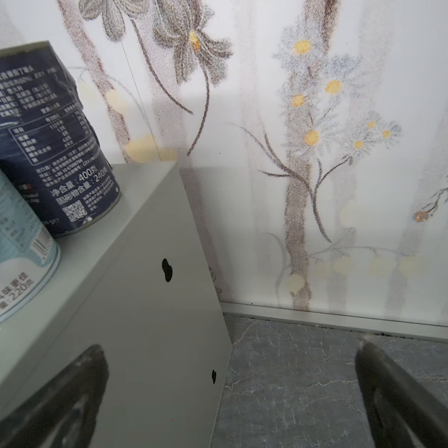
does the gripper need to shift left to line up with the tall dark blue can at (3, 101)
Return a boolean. True
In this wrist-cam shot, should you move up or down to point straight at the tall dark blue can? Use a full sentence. From the wrist cam's viewpoint, getting the tool on the tall dark blue can means going up.
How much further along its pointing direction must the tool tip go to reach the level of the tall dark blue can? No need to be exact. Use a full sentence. The remaining forward travel before the fingers are even with the tall dark blue can is 9 centimetres.
